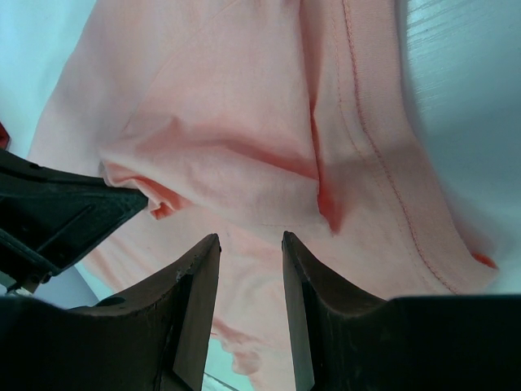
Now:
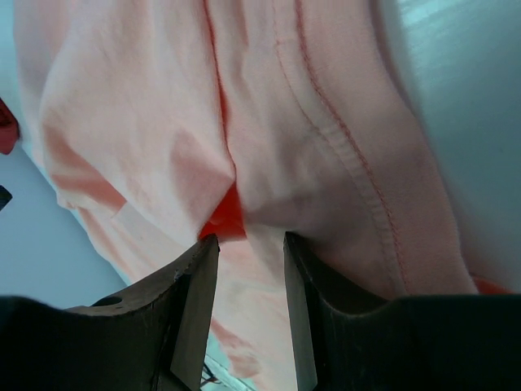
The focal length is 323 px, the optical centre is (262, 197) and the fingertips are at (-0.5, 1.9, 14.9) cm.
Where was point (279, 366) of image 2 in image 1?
[286, 358]
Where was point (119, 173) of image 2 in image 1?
[180, 177]
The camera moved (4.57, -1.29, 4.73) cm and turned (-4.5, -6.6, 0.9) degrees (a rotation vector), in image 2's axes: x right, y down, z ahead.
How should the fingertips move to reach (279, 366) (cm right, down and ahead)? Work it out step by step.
In image 1: (286, 358)
Lens distortion: small
With the camera's turn undone = (286, 358) rotated by (4.5, 6.6, -0.9) degrees = (325, 329)
Parallax in x = 325 - 279 = 46 px
Pixels from centre = 325 - 262 = 63 px
Depth = (focal length · move right - pixels from centre · move ahead) / parallax = (323 · 4.57 - 63 · 4.73) / 46 = (1476.11 - 297.99) / 46 = 1178.12 / 46 = 25.6 cm
Right of the camera = (x - centre x) · depth / focal length = (279 - 262) · 25.6 / 323 = 1.3 cm
Down from the camera = (y - centre y) · depth / focal length = (366 - 197) · 25.6 / 323 = 13.4 cm
Offset = (right, down, depth) - fingertips = (1.3, 13.4, 25.6) - (-0.5, 1.9, 14.9) = (1.8, 11.5, 10.7) cm
If I closed now, would that point be between the fingertips? no
